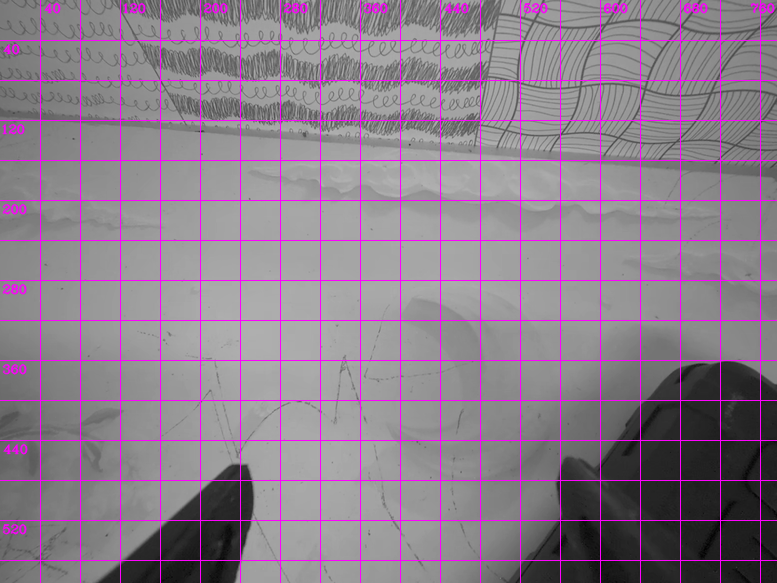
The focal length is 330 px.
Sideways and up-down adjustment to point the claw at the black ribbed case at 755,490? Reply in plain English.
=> To face the black ribbed case at 755,490 head-on, the hand should translate 6.7 in to the right and 2.5 in down.
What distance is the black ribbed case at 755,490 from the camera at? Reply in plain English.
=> From the viewpoint of this photo, the black ribbed case at 755,490 is 6.3 in away.
